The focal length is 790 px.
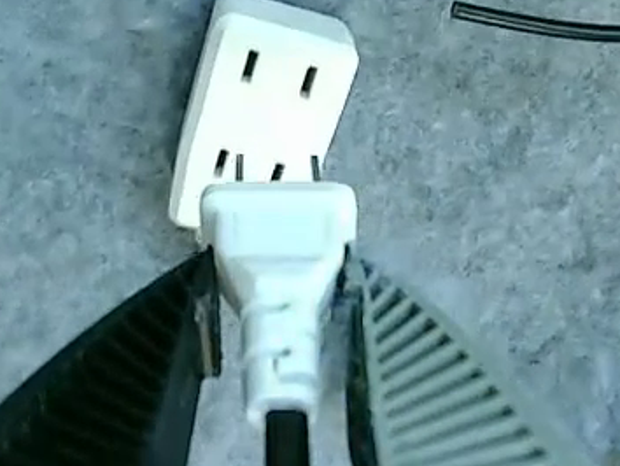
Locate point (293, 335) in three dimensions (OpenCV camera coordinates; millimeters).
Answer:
(-3, 15, 119)

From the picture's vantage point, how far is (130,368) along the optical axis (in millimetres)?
104

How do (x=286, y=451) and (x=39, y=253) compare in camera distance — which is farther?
(x=39, y=253)

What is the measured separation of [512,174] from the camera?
19.3cm

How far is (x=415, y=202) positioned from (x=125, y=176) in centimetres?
7.0

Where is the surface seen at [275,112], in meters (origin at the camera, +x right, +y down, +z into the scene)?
(-0.007, -0.025, 0.164)

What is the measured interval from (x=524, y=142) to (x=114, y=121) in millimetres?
96

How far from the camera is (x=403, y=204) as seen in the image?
0.193m

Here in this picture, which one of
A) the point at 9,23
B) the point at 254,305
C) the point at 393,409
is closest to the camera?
the point at 393,409

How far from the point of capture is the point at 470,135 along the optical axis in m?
0.188

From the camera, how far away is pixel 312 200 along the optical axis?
0.424 ft

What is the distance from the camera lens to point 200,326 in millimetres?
121

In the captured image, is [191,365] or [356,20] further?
[356,20]

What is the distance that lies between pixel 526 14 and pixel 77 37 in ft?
0.319

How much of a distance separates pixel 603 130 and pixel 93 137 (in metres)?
0.120

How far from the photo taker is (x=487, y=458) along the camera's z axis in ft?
0.288

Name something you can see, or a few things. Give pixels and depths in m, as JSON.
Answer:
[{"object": "outlet", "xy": [272, 74], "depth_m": 0.160}]

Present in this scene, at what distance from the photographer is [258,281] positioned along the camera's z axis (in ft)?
0.401
